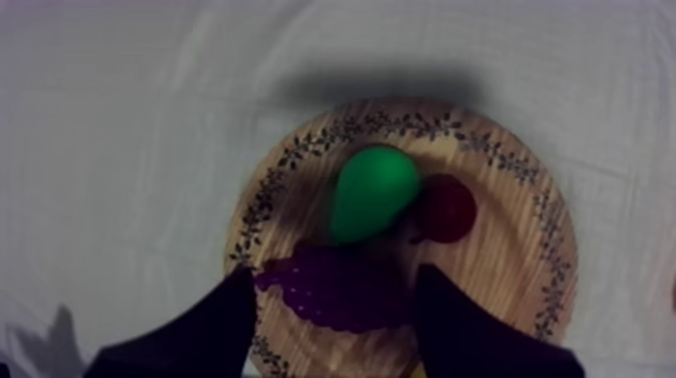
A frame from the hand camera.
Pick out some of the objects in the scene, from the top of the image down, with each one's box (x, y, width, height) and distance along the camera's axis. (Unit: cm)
1. round wooden plate: [225, 99, 351, 278]; 30.2 cm
2. green pear: [330, 146, 90, 98]; 27.1 cm
3. dark red fruit: [415, 174, 62, 69]; 27.4 cm

